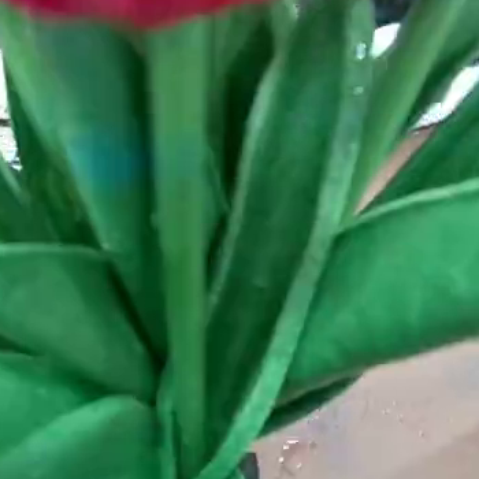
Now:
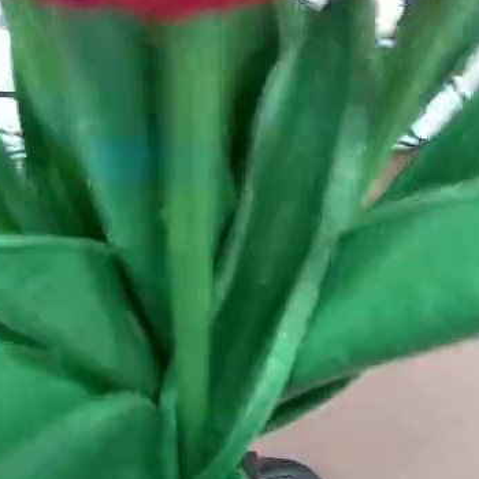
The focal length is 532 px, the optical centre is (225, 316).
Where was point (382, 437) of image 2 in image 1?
out of view
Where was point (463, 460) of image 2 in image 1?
out of view
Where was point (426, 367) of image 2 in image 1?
out of view
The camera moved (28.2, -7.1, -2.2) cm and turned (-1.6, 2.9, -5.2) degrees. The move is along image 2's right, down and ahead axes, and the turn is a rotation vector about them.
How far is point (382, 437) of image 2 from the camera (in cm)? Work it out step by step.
Match in image 1: out of view, so can't triangulate
Depth ≈ 67.3 cm
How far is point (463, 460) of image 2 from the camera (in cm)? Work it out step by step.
Match in image 1: out of view, so can't triangulate
Depth ≈ 67.4 cm
